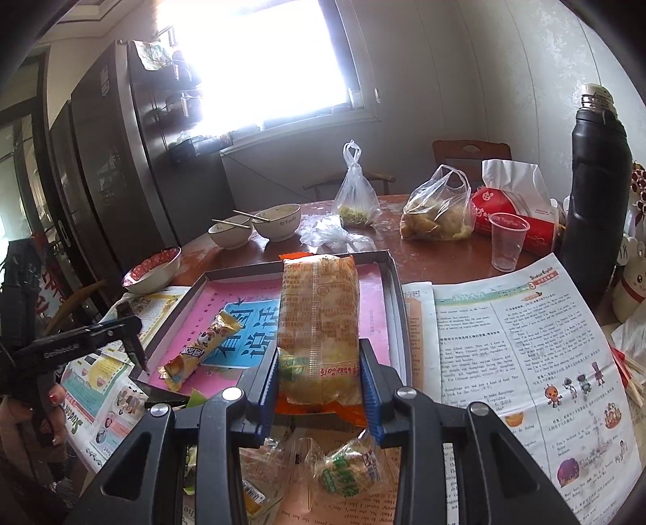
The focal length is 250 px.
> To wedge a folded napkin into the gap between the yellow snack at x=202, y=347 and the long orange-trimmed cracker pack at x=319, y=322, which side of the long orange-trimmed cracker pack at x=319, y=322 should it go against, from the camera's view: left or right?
left
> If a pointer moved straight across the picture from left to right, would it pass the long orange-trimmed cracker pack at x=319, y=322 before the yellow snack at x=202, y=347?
no
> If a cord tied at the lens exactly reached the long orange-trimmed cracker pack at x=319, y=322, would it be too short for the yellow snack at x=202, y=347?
yes
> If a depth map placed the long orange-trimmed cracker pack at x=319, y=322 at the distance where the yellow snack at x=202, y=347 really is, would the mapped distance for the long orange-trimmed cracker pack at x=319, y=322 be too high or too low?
too high
